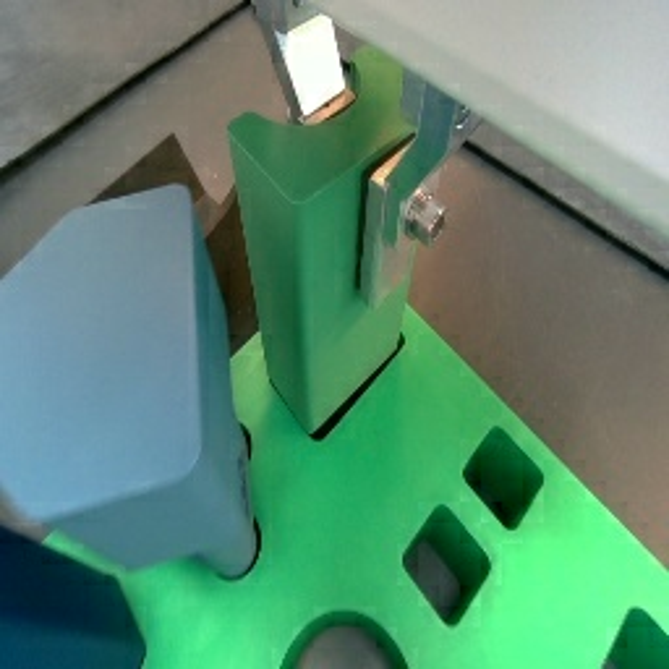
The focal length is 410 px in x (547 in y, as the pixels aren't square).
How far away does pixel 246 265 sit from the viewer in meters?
0.27

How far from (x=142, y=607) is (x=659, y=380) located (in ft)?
0.97

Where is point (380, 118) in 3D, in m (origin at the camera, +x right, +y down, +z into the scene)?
(0.017, -0.051, 0.127)

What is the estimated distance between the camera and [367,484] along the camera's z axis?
0.18m

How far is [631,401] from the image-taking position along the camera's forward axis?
24.1 cm

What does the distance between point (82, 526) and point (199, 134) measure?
12.92 inches

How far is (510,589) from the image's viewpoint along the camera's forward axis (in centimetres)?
15.8

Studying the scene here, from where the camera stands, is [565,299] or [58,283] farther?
[565,299]

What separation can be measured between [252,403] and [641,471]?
0.702ft

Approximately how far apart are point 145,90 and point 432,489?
1.254 ft

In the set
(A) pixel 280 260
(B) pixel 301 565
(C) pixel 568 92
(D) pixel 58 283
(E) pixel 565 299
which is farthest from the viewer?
(E) pixel 565 299

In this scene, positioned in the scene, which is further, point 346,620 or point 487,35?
point 346,620

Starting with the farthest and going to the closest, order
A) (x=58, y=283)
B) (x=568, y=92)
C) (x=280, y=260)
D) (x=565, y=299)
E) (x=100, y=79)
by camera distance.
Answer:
(x=100, y=79) > (x=565, y=299) > (x=280, y=260) > (x=58, y=283) > (x=568, y=92)

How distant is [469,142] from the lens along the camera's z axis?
1.096 feet

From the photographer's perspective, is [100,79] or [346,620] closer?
[346,620]

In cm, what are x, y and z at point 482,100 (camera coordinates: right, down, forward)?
(2.6, -2.9, 6.7)

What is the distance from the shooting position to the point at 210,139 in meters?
0.35

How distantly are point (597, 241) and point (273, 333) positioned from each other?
0.25 metres

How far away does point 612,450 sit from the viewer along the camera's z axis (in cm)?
22.9

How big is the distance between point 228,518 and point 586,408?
8.79 inches

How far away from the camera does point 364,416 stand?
0.625 ft

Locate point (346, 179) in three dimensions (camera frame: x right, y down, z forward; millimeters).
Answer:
(6, -34, 117)

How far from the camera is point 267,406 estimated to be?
19.5cm
